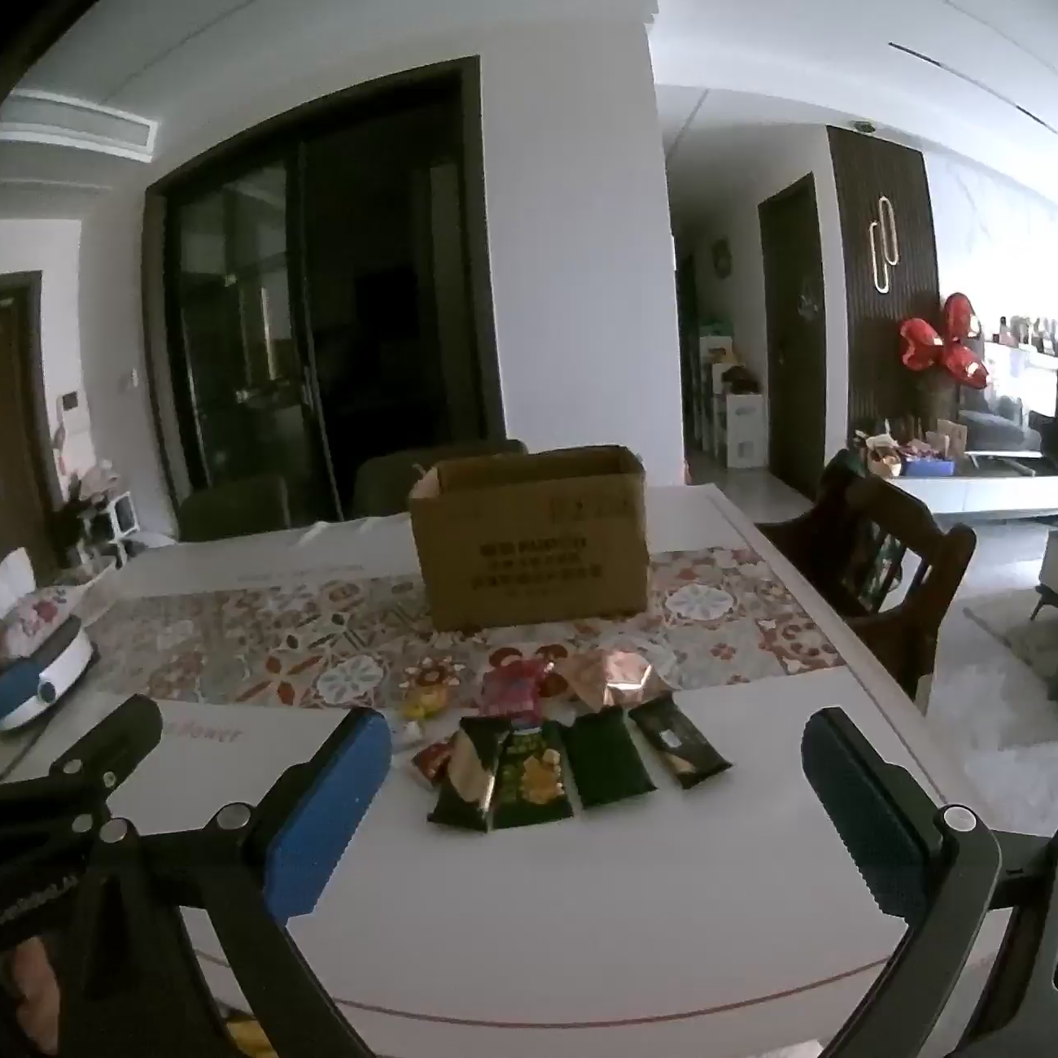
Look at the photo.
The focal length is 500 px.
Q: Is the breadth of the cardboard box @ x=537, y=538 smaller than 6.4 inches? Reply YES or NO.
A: NO
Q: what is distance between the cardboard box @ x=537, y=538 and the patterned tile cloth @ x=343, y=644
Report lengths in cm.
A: approximately 25.1 centimetres
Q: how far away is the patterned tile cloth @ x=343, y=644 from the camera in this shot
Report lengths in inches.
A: approximately 19.5 inches
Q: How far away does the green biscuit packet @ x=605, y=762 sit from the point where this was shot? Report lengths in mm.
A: approximately 322 millimetres
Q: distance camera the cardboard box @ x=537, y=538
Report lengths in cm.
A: approximately 47.4 centimetres
